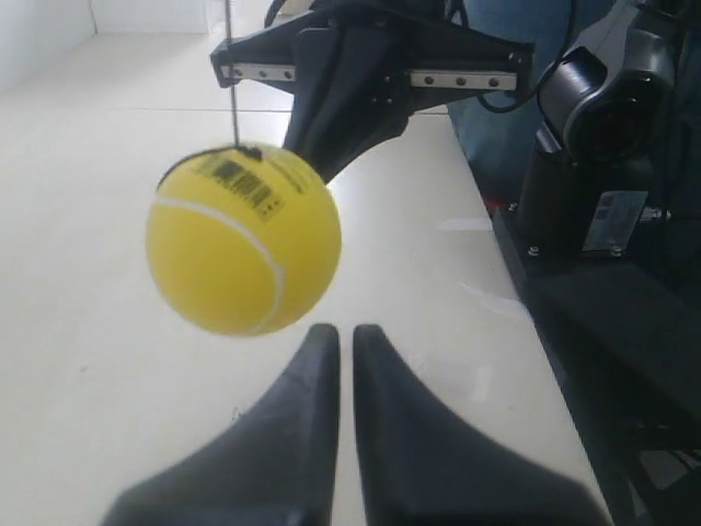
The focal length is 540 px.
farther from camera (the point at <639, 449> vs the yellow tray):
Not in this picture
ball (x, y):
<243, 244>
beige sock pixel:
Can't see any beige sock
